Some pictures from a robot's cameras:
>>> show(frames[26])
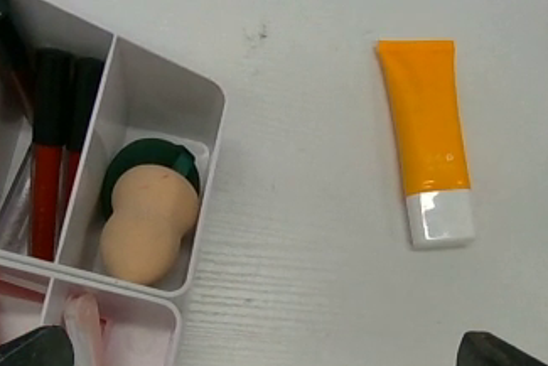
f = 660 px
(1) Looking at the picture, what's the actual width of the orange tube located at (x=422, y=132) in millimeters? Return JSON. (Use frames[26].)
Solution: {"value_mm": 35}
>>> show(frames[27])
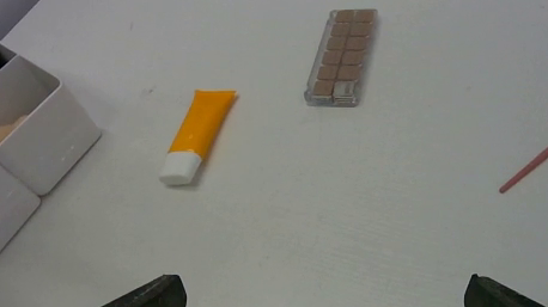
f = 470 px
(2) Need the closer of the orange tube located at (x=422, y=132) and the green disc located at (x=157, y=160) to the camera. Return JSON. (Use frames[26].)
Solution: {"value": "green disc"}
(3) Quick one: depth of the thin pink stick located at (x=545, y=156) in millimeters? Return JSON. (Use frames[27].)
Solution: {"value_mm": 373}
